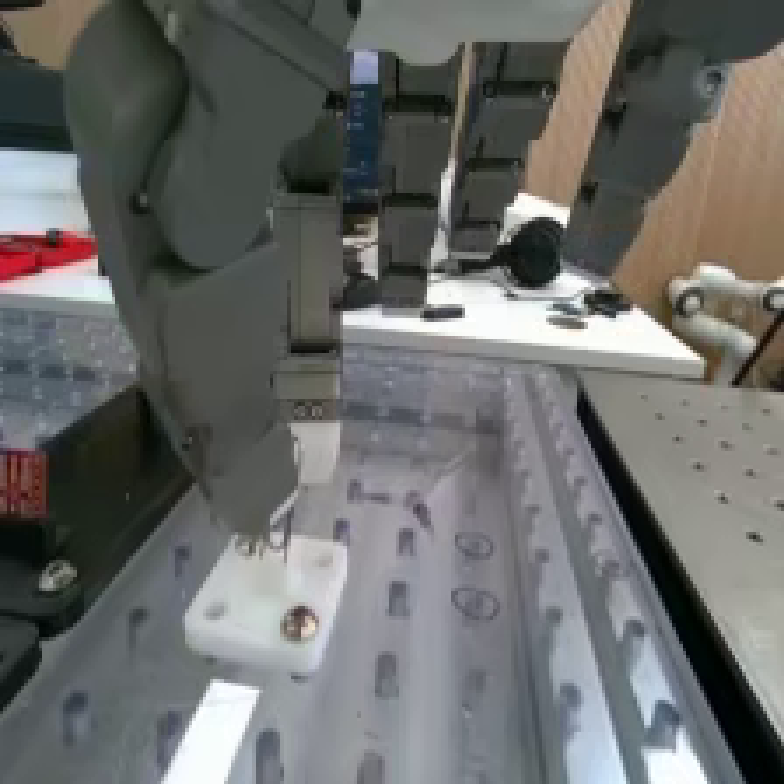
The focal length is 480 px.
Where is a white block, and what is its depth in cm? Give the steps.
Location: (264, 610)
Edges: (205, 582), (334, 615)
Size in pixels = √((334 - 205)² + (615 - 582)²) = 133 px
Actual size ≈ 4.0 cm
Distance from the camera = focal length × actual size / size in pixels = 480 × 4.0 / 133 = 14.4 cm
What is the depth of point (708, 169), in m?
2.225
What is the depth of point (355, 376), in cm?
31.1
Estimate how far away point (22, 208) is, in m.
1.060
